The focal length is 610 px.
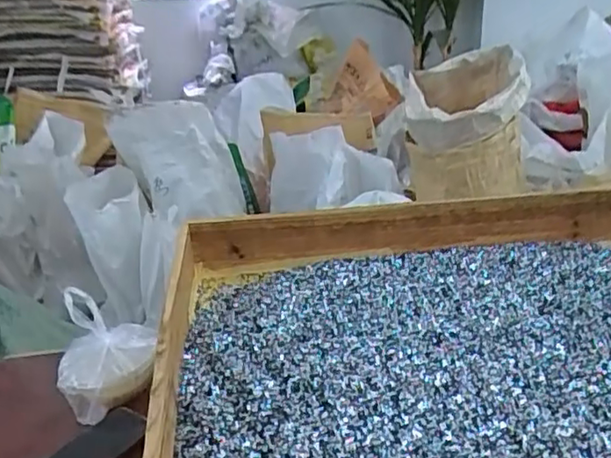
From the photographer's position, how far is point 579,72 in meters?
2.39

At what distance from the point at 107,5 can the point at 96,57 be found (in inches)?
8.28

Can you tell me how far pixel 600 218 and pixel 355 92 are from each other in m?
1.90

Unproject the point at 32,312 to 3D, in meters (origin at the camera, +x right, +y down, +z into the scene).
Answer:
(-0.582, 0.179, 1.307)

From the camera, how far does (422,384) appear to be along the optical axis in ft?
1.97

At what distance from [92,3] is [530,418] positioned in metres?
2.31

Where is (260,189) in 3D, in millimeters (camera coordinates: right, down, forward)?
(-197, -171, 2659)

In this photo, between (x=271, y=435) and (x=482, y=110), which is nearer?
(x=271, y=435)

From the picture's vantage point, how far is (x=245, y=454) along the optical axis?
52.1cm

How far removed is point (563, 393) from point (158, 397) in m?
0.38

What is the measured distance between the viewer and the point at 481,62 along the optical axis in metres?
1.79

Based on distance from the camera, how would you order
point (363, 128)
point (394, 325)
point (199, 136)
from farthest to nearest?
point (363, 128), point (199, 136), point (394, 325)

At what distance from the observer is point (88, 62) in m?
2.46

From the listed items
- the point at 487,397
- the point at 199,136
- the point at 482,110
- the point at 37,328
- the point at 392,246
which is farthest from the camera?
the point at 199,136

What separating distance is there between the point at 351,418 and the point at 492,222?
0.45m

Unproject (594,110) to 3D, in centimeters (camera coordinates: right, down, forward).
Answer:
(113.5, -46.3, 237.1)

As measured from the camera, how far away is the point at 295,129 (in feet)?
7.32

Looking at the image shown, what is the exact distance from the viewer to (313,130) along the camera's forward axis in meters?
2.07

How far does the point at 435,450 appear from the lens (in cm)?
52.1

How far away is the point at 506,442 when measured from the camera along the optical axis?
20.79 inches

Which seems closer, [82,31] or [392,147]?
[82,31]

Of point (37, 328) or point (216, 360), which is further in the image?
point (37, 328)

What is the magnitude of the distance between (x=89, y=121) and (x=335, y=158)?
118.5 cm
